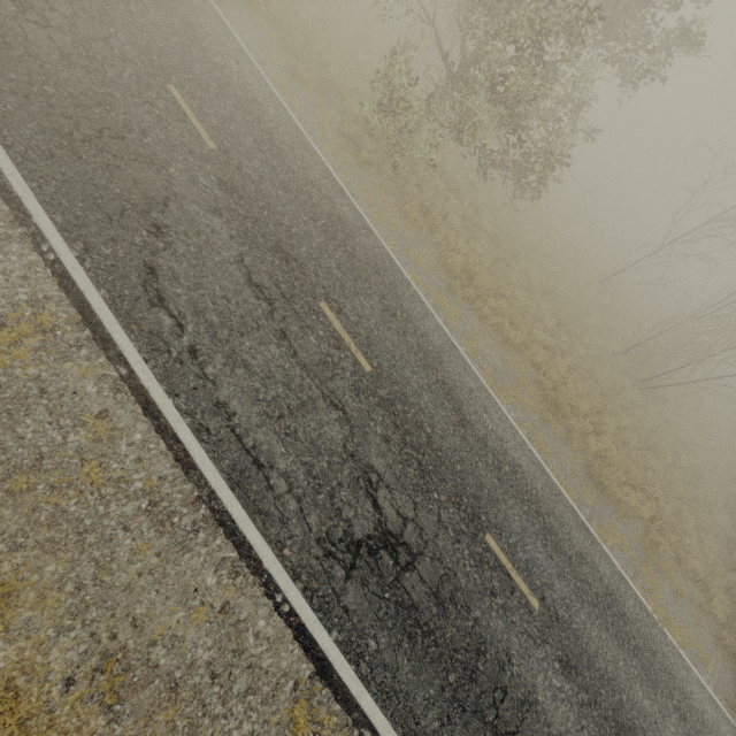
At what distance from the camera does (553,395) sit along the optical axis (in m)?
12.2

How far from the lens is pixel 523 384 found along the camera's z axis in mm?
11609

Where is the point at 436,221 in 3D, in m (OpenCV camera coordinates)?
(2.34, -5.02, 12.59)

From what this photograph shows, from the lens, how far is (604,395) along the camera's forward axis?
1540 centimetres

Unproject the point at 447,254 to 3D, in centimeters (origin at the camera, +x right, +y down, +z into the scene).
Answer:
(268, -380, 1234)

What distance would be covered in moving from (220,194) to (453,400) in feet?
22.3

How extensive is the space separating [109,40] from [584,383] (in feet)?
54.9

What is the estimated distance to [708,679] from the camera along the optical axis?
1040 cm

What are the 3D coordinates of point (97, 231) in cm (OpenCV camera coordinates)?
(-419, -211, 569)

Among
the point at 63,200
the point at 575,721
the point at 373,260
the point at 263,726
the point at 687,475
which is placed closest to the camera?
the point at 263,726

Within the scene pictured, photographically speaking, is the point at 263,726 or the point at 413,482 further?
the point at 413,482

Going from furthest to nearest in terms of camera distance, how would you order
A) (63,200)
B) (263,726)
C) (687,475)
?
(687,475)
(63,200)
(263,726)

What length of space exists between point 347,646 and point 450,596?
6.88 feet

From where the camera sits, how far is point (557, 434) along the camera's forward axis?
11.5 metres

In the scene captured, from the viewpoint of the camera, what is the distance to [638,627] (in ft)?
30.2

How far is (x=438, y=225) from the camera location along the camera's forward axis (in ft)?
43.5

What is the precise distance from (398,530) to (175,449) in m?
3.82

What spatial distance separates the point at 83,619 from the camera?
391 centimetres

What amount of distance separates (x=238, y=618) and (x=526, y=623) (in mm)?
5511

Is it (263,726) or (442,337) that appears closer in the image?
(263,726)

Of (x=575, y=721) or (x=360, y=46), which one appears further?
(x=360, y=46)

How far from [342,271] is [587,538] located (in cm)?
934
